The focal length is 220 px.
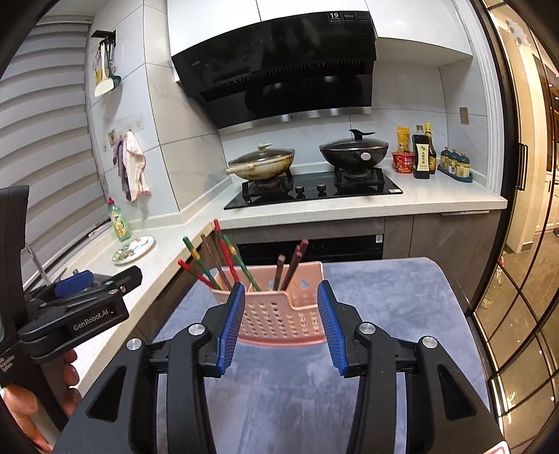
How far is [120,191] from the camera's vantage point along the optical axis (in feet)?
2.831

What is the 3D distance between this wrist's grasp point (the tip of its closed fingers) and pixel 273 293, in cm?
18.2

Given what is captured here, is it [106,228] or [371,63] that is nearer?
[371,63]

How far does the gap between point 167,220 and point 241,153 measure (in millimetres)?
643

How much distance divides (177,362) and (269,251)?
0.817 meters

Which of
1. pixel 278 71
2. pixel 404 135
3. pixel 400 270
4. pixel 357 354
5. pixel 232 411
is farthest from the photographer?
pixel 404 135

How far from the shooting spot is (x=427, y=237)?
2.348ft

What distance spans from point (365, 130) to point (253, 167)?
27.91 inches

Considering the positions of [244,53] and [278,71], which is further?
[278,71]

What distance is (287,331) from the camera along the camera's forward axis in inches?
13.74

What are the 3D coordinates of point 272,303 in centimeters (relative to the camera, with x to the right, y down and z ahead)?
(-1.3, 10.6, 32.1)

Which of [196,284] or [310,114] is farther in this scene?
[310,114]

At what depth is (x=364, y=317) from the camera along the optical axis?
1.260 ft

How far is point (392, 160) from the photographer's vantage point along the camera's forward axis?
3.641 feet

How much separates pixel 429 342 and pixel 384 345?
21mm

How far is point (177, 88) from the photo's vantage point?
77.5cm

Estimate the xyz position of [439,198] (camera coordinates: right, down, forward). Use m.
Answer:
(0.607, -0.139, 0.660)

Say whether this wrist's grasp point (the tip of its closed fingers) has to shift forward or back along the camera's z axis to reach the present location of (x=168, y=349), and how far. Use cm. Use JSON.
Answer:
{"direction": "back", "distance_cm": 6.1}

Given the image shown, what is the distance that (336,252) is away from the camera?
2.701ft

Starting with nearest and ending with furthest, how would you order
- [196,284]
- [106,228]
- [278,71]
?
[196,284] → [278,71] → [106,228]

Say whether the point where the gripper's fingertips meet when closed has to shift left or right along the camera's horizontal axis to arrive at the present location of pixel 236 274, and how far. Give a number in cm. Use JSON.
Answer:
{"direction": "left", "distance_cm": 7.9}

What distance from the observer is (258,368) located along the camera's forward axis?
0.333 m

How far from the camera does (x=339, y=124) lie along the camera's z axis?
108.4cm

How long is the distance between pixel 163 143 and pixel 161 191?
0.681 feet

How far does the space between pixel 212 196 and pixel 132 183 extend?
448 mm

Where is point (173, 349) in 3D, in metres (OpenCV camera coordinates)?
(-0.040, 0.043, 0.066)

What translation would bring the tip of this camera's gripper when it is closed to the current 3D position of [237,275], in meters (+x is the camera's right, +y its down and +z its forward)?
(-0.079, 0.037, 0.252)
